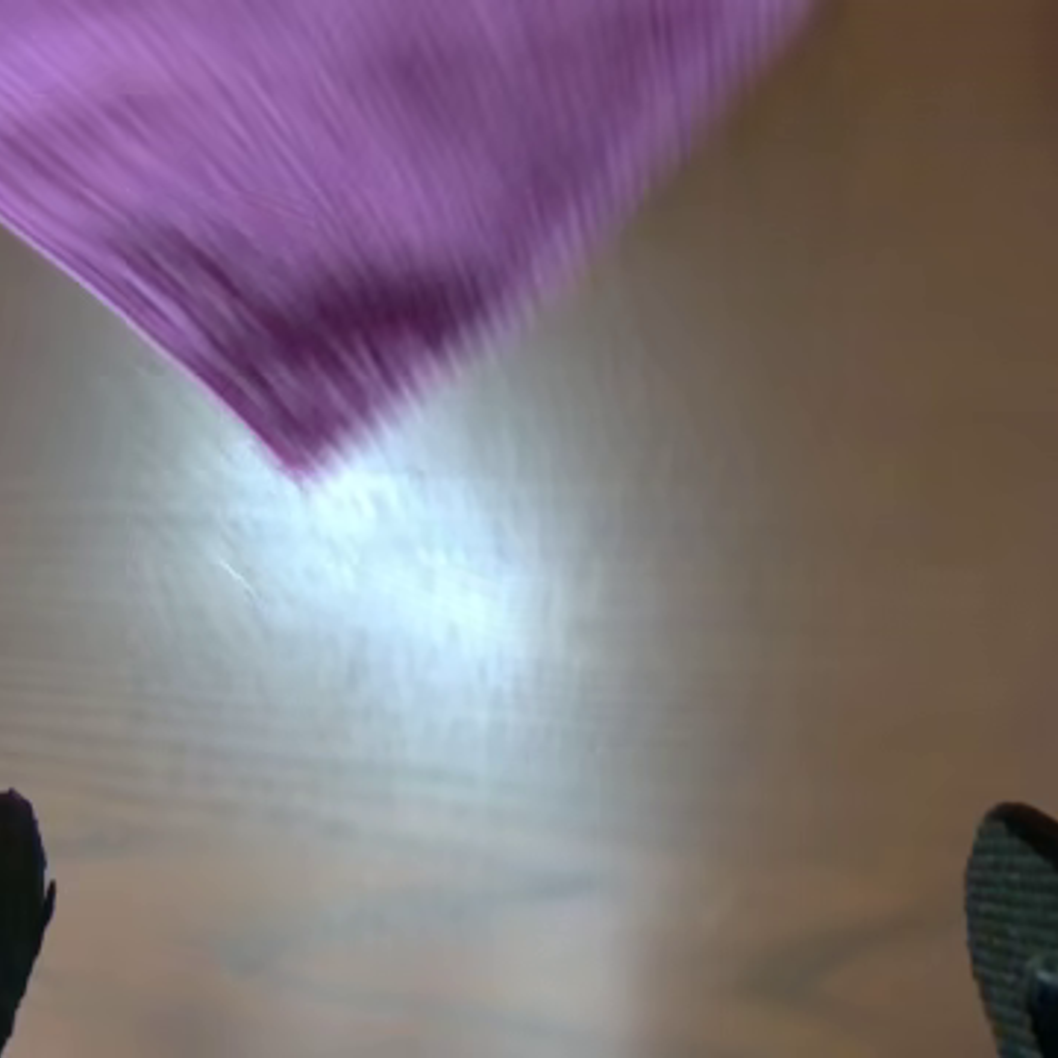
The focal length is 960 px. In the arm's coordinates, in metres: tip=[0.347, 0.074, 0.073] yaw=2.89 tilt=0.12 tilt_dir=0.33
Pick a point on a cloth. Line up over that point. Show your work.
Cloth: at (315, 174)
Spot straight below the gripper: (545, 493)
Offset right in the image ≈ -0.036 m
Offset up in the image ≈ 0.054 m
Image right, in the arm's axes = (cos(yaw), sin(yaw)) = (cos(2.89), sin(2.89)) = (-0.969, 0.249)
Image up, in the arm's axes = (-sin(yaw), cos(yaw)) = (-0.249, -0.969)
Move = offset right × image right + offset up × image up = -0.036 × (-0.969, 0.249) + 0.054 × (-0.249, -0.969) = (0.021, -0.061) m
Goal = tip + move = (0.347, 0.074) + (0.021, -0.061) = (0.368, 0.013) m
Distance to move = √(0.021² + (-0.061)²) = 0.065 m
Lined up before the move (within 0.02 m)? 0.065 ≥ 0.02, so no
